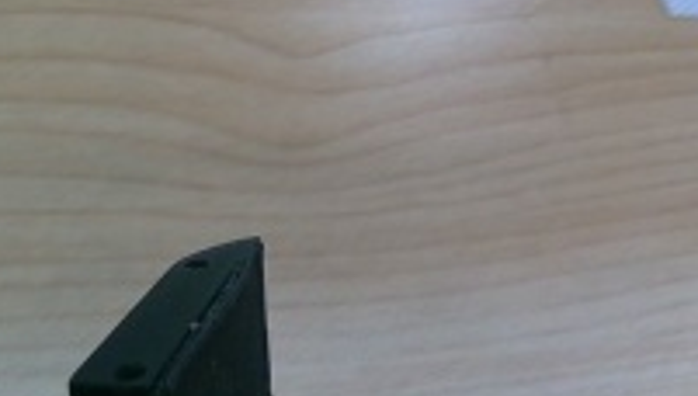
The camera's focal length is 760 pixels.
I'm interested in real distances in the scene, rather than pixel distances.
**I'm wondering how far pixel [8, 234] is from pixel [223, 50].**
0.057 meters

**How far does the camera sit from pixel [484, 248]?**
0.141 meters

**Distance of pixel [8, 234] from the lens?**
0.135 meters

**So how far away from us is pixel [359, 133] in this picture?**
0.155 meters

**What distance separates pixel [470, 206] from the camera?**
0.146 meters

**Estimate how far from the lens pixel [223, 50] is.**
0.164 meters

